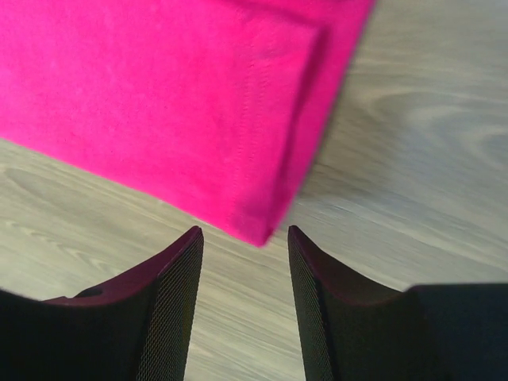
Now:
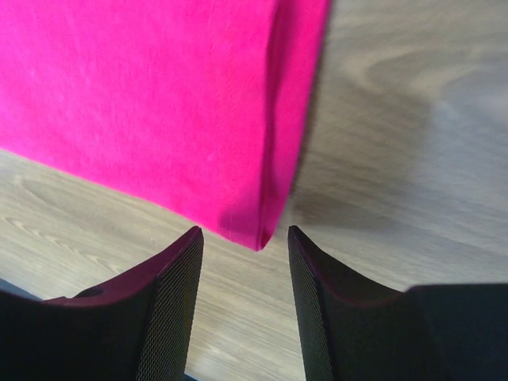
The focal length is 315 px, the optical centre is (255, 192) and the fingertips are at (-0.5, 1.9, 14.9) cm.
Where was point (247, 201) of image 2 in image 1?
[256, 202]
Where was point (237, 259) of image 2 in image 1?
[230, 256]
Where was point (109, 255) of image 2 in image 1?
[92, 249]
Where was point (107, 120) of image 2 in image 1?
[126, 116]
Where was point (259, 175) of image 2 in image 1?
[272, 179]
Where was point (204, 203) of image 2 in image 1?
[212, 202]
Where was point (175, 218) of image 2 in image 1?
[174, 215]
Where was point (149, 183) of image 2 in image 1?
[159, 180]
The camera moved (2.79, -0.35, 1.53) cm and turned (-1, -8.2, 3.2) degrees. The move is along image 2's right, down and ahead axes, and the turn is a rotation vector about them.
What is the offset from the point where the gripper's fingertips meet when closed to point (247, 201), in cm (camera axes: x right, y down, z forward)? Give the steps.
Match in image 1: (256, 202)
Lens distortion: small
Corrected for the turn = (256, 202) rotated by (1, 8.2, -3.2) degrees = (302, 195)
Parallax in x = 302 - 247 = 55 px
Pixels from centre = 302 - 255 = 47 px
Depth = (focal length * move right - pixels from centre * move ahead) / parallax = (315 * 2.79 - 47 * 1.53) / 55 = (878.85 - 71.91) / 55 = 806.94 / 55 = 14.7 cm
Right of the camera = (x - centre x) * depth / focal length = (247 - 255) * 14.7 / 315 = -0.4 cm
Down from the camera = (y - centre y) * depth / focal length = (201 - 192) * 14.7 / 315 = 0.4 cm
Offset = (right, down, depth) - fingertips = (-0.4, 0.4, 14.7) - (-0.5, 1.9, 14.9) = (0.1, -1.5, -0.2) cm
Would closing now pinch that exact spot? maybe
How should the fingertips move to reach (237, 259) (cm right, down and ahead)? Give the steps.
Match in image 1: (230, 256)
Lens distortion: small
Corrected for the turn = (230, 256) rotated by (1, 8.2, -3.2) degrees = (279, 250)
Parallax in x = 279 - 237 = 42 px
Pixels from centre = 279 - 255 = 24 px
Depth = (focal length * move right - pixels from centre * move ahead) / parallax = (315 * 2.79 - 24 * 1.53) / 42 = (878.85 - 36.72) / 42 = 842.13 / 42 = 20.1 cm
Right of the camera = (x - centre x) * depth / focal length = (237 - 255) * 20.1 / 315 = -1.1 cm
Down from the camera = (y - centre y) * depth / focal length = (259 - 192) * 20.1 / 315 = 4.3 cm
Offset = (right, down, depth) - fingertips = (-1.1, 4.3, 20.1) - (-0.5, 1.9, 14.9) = (-0.6, 2.4, 5.2) cm
Would closing now pinch that exact spot? no
